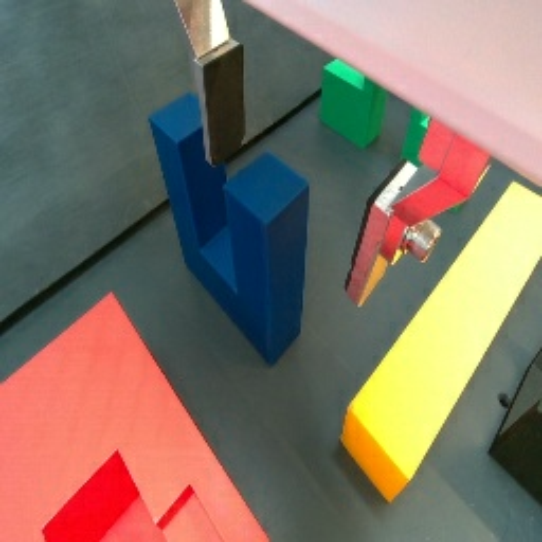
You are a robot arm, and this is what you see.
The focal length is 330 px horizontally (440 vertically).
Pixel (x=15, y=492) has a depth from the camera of 0.139 m.
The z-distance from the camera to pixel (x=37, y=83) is 0.249 m.
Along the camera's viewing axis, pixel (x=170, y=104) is 0.200 m out.
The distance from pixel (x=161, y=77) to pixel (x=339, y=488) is 0.282 m.
